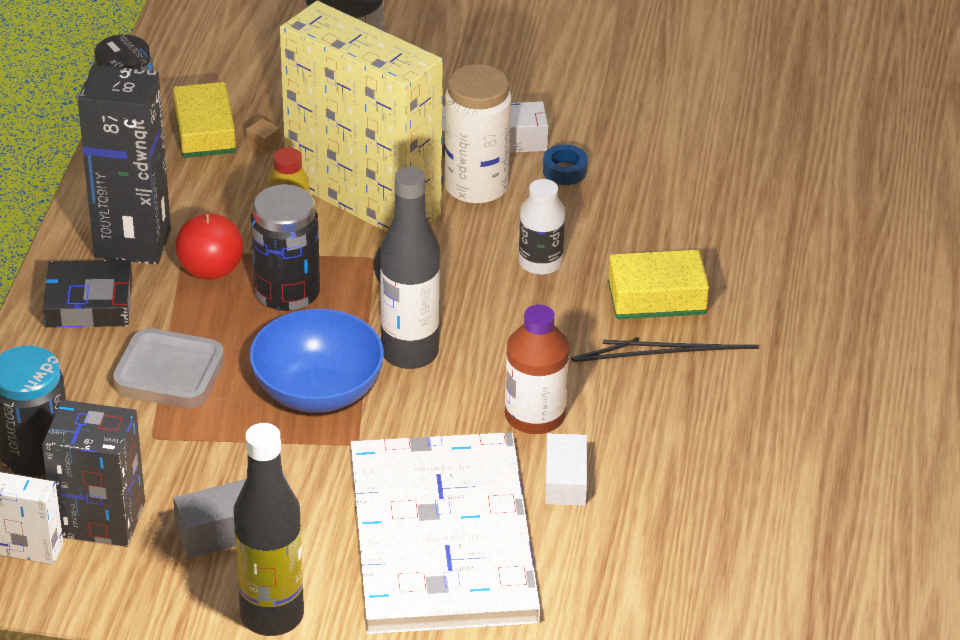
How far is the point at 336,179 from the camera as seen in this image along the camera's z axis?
286.8cm

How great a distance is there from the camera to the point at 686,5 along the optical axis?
3.197 m

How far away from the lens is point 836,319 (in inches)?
109.06

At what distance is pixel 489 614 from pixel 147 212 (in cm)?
62.8

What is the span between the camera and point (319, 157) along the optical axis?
286.6 centimetres

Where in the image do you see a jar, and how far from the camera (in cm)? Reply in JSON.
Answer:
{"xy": [27, 406], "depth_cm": 250.7}

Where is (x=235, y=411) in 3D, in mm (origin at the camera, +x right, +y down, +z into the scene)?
(-248, 93, 2647)

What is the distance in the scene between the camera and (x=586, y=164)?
293.2 centimetres

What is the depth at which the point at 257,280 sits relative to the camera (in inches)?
108.20

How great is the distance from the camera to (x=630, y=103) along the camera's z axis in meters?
3.047

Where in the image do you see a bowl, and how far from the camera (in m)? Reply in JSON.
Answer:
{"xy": [316, 359], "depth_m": 2.699}

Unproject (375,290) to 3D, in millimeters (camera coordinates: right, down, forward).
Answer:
(-112, -32, 2791)

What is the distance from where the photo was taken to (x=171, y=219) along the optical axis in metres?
2.874

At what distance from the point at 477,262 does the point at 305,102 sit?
10.01 inches

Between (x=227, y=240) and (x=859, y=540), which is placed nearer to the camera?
(x=859, y=540)

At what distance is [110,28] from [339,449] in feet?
5.954

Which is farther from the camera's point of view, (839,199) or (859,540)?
(839,199)

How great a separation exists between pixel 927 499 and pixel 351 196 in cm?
72.3

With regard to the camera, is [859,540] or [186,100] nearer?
[859,540]
